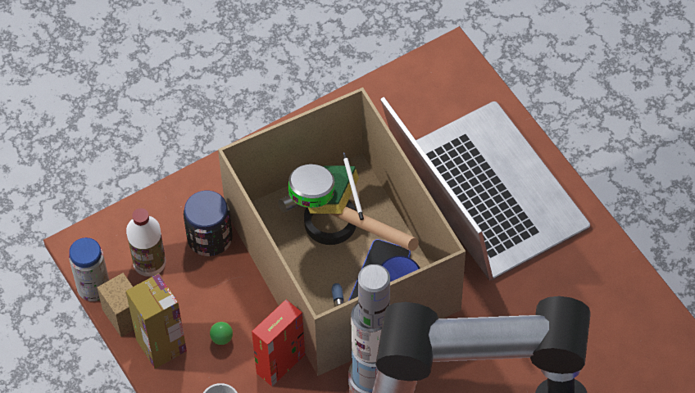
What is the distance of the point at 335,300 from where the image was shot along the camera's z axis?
3761mm

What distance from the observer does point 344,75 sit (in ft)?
16.29

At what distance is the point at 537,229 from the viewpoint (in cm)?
384.1

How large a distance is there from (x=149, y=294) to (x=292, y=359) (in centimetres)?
30.1

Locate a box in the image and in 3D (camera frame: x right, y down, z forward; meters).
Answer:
[156, 320], at (-0.339, 0.221, 3.573)

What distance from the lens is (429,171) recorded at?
146.34 inches

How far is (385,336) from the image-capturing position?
2971mm

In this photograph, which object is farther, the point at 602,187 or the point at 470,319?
the point at 602,187

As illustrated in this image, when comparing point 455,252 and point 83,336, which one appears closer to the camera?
point 455,252

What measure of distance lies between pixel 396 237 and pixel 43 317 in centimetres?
128.9

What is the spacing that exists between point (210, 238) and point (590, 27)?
1.61 meters

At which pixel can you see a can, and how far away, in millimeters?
(373, 295), 3304 millimeters

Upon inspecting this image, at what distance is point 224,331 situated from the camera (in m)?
3.70

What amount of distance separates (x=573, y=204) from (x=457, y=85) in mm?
359

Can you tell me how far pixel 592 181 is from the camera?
4.80m

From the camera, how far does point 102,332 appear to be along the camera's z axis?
3752mm

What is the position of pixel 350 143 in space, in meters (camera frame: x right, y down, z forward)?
(0.006, -0.102, 3.897)

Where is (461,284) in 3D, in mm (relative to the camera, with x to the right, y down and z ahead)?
(208, 161, 3679)

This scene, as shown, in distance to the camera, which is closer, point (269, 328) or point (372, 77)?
point (269, 328)
